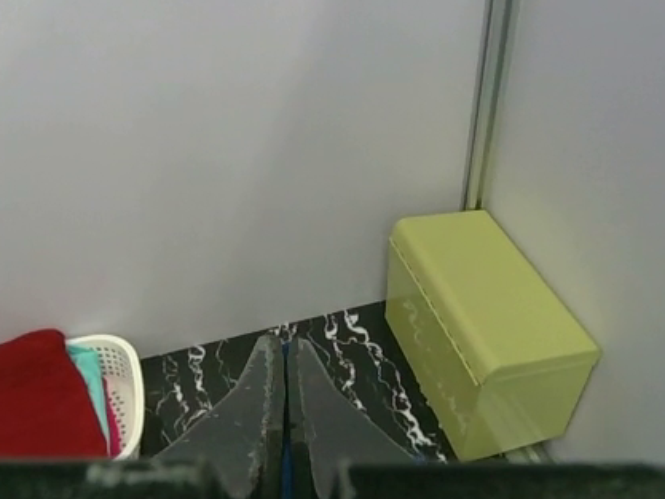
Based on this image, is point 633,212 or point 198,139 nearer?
point 633,212

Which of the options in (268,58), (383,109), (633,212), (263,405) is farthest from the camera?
(383,109)

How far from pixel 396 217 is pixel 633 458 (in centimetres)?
43.5

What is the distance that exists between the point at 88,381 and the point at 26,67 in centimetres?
45.5

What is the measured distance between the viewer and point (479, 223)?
894mm

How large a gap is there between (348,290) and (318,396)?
35.90 inches

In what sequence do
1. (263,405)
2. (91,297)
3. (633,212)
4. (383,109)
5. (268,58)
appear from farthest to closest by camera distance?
(91,297) > (383,109) > (268,58) > (633,212) > (263,405)

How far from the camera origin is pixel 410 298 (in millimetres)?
874

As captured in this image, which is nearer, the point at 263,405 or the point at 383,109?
the point at 263,405

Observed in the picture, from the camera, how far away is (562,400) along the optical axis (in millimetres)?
788

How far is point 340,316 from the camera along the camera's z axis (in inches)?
40.45

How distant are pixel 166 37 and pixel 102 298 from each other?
39.4 cm

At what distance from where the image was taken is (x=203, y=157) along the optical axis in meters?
0.77

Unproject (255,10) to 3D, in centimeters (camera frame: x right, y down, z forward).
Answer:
(-8.3, -25.7, 67.4)

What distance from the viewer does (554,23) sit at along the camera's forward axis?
0.69m

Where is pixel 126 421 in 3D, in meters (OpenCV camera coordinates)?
(-0.294, 0.246, 0.866)

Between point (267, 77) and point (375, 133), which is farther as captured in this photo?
point (375, 133)

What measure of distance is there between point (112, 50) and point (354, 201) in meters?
0.39

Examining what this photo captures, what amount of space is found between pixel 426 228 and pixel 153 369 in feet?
1.54

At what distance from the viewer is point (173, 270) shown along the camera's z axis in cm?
87.8

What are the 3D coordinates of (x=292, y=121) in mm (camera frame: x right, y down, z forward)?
(-50, -158, 777)

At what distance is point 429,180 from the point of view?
909mm

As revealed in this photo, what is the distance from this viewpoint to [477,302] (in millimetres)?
772
